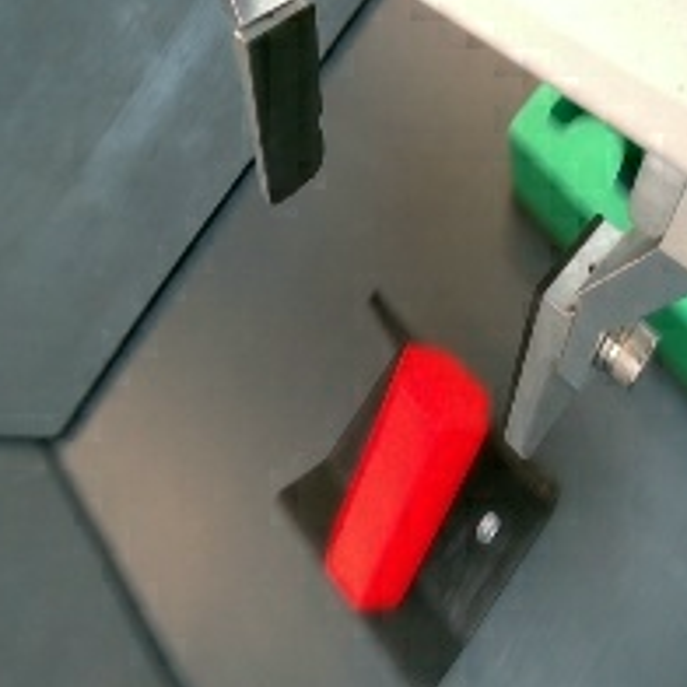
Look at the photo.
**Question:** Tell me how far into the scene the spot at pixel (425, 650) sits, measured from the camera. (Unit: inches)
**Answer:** About 11.3 in

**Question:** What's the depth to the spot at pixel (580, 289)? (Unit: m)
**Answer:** About 0.113 m

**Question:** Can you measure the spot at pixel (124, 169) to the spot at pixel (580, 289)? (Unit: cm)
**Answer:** About 36.7 cm

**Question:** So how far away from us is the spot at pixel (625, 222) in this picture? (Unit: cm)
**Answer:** About 28.2 cm

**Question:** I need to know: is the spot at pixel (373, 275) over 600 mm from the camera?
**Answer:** No

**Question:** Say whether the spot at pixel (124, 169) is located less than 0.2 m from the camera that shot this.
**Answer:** No

